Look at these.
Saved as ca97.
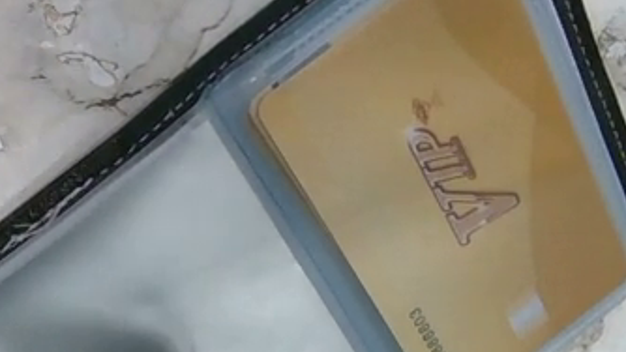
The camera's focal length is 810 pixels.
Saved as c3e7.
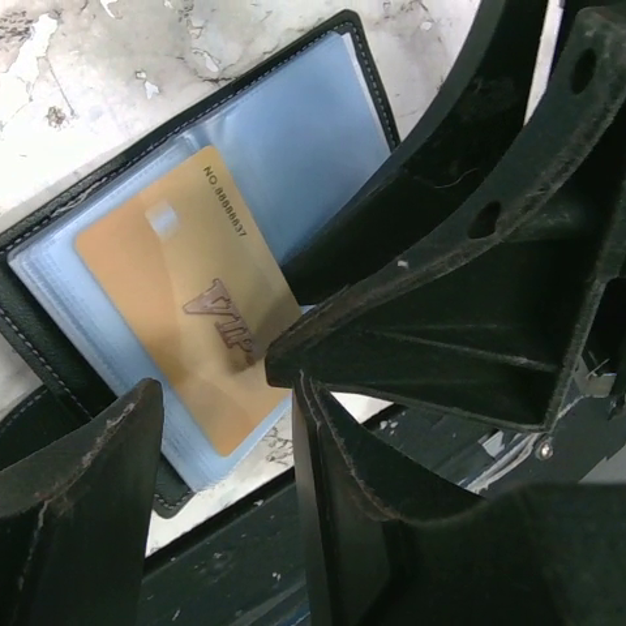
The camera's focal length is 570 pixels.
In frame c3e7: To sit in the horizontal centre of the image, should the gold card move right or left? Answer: right
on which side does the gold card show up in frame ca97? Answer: right
